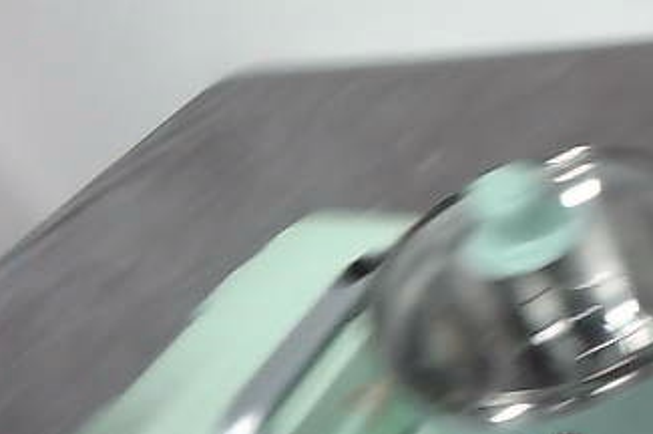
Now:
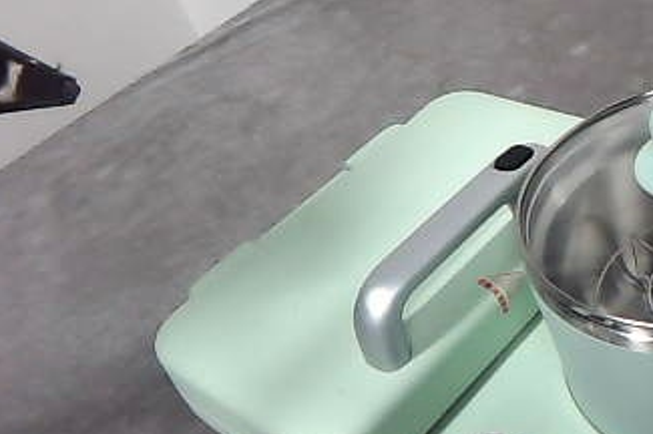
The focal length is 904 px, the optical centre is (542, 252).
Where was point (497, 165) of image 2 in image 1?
[344, 280]
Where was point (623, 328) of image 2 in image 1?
[492, 409]
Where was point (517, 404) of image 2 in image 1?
out of view
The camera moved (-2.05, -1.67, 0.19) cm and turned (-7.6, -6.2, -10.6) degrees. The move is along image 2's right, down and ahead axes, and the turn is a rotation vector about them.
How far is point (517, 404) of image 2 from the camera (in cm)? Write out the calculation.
Match in image 1: out of view, so can't triangulate
Depth ≈ 42.8 cm
